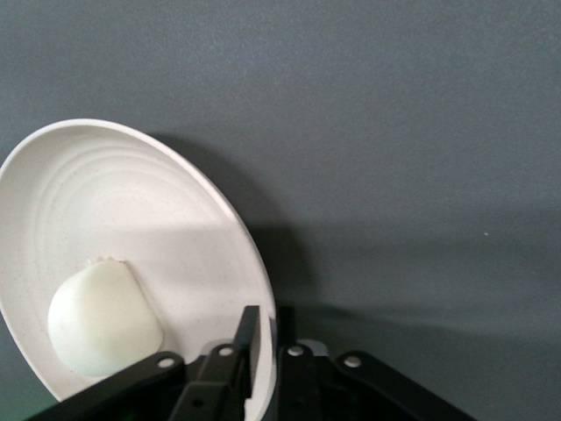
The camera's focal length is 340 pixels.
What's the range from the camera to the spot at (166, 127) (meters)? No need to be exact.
about 0.18 meters

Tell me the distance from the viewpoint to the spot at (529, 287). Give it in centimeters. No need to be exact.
about 14 centimeters

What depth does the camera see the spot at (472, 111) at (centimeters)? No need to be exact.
about 13 centimeters

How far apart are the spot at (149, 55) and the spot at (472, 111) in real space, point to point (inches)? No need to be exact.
about 6 inches

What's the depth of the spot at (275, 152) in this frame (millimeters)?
about 163 millimeters

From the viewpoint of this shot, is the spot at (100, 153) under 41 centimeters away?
yes

